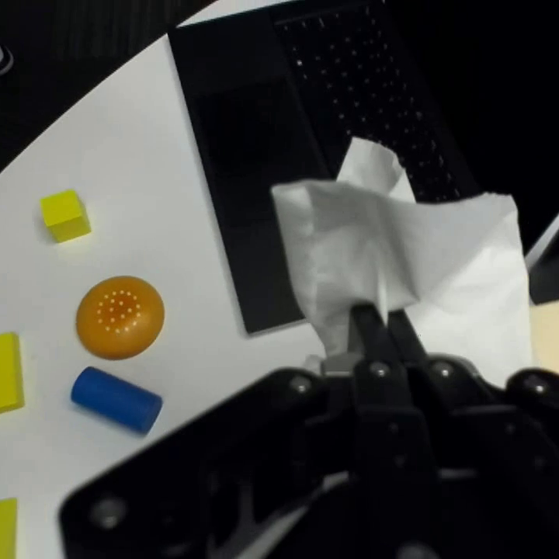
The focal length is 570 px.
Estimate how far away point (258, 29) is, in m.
0.59
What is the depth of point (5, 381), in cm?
44.5
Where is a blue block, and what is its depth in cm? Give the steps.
Pixel: (103, 393)
Edges: (75, 381), (156, 417)
Apparent size = √((156 − 75)² + (417 − 381)²) = 89 px
Physical size ≈ 6.6 cm
Distance = focal length × physical size / apparent size = 570 × 6.6 / 89 = 42.3 cm
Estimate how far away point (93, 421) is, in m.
0.44
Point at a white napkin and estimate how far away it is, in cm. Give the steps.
Pixel: (387, 251)
Edges: (281, 235), (526, 279)
Apparent size = √((526 − 281)² + (279 − 235)²) = 249 px
Physical size ≈ 7.4 cm
Distance = focal length × physical size / apparent size = 570 × 7.4 / 249 = 16.9 cm
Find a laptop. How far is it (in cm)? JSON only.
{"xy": [497, 94], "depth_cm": 45.0}
